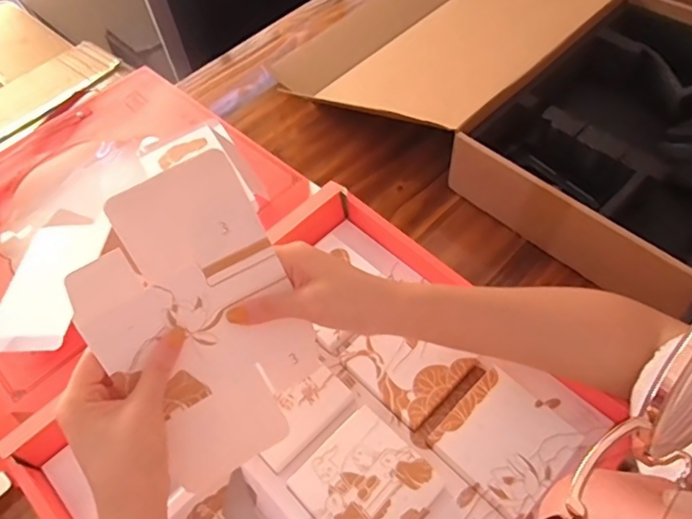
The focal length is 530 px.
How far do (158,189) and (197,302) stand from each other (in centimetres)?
8.0

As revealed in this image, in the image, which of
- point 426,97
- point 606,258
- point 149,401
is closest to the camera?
point 149,401

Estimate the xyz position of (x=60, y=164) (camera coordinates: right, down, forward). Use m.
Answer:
(-0.371, -0.123, 0.683)

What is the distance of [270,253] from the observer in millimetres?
367

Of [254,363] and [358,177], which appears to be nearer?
[254,363]

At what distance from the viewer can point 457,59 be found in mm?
686

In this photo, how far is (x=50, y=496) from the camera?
15.97 inches

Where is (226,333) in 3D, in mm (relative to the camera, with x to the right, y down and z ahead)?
(-84, 52, 369)

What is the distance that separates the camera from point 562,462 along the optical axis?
1.289 feet

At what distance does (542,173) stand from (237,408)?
0.422 meters

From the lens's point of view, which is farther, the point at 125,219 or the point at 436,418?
the point at 436,418

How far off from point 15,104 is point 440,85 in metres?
1.191

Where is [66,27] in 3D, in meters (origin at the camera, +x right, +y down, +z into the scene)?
(-0.962, -0.800, 1.811)

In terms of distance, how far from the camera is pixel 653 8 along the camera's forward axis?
0.662 metres

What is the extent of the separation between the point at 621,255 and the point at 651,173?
0.109 meters

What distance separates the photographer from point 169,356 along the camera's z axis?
34.5 cm

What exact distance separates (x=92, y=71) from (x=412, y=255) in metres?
1.227

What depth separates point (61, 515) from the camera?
1.288 ft

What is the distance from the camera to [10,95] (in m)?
1.360

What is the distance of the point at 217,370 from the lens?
0.370 metres

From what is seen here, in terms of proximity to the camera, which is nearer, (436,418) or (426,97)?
(436,418)

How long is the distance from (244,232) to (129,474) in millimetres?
166

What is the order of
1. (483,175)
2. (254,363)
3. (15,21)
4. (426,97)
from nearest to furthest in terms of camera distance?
(254,363) < (483,175) < (426,97) < (15,21)
